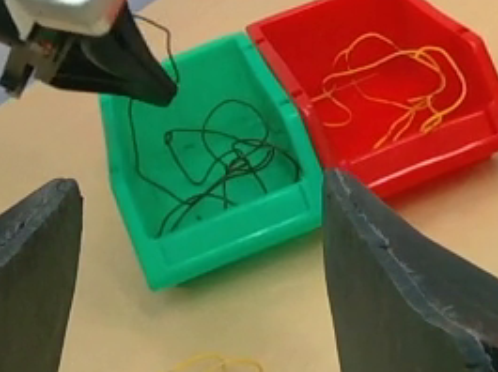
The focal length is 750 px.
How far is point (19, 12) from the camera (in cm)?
34.4
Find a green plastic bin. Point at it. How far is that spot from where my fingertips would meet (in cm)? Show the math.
Where the fingertips would meet: pixel (199, 193), depth ≈ 14.9 cm
Green plastic bin: pixel (269, 209), depth ≈ 43.7 cm
Forward = object depth - fingertip depth = 43.7 - 14.9 = 28.8 cm
Right of the fingertips ≈ 3.1 cm
Down from the fingertips ≈ 4.6 cm
Straight-line distance = √(forward² + right² + down²) = √(28.8² + 3.1² + 4.6²) = 29.3 cm
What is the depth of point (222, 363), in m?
0.407
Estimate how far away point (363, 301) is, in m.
0.104
